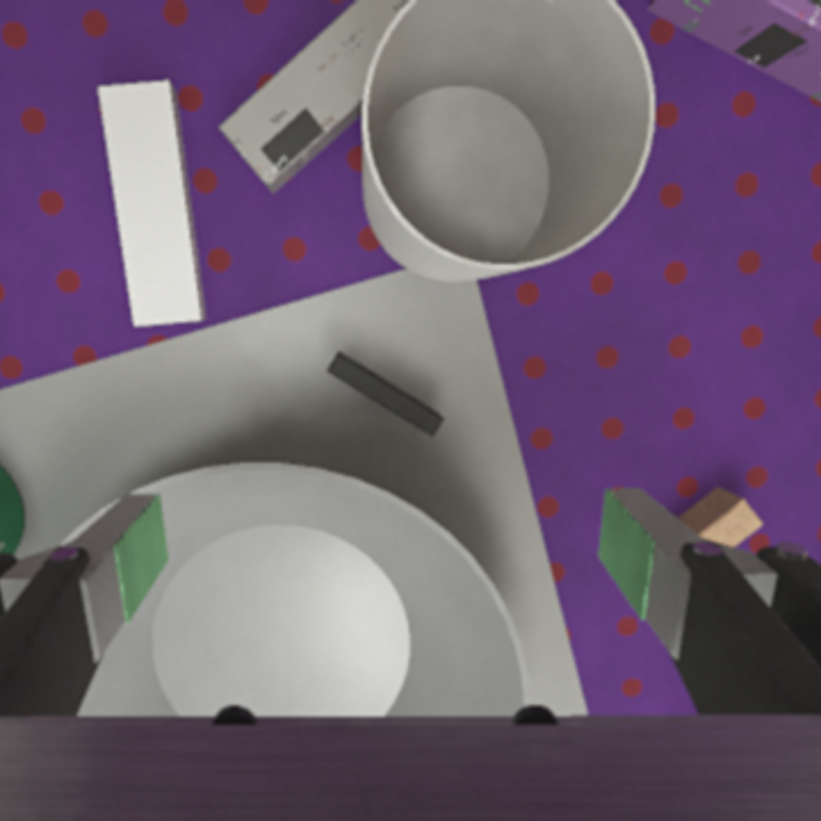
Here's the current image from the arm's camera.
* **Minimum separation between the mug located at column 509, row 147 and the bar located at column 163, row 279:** 7.4 centimeters
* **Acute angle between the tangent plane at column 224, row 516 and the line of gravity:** 38 deg
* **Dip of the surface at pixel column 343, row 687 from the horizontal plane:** 0 deg
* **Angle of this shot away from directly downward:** 11 deg
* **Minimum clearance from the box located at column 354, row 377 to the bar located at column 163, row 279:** 5.8 centimeters
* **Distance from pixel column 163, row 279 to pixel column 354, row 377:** 9.1 centimeters
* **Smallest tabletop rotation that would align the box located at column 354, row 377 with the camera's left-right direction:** 33 deg
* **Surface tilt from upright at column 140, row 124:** 90 deg
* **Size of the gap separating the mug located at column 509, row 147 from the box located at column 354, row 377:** 4.6 centimeters
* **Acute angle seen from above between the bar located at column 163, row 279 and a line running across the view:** 86 deg
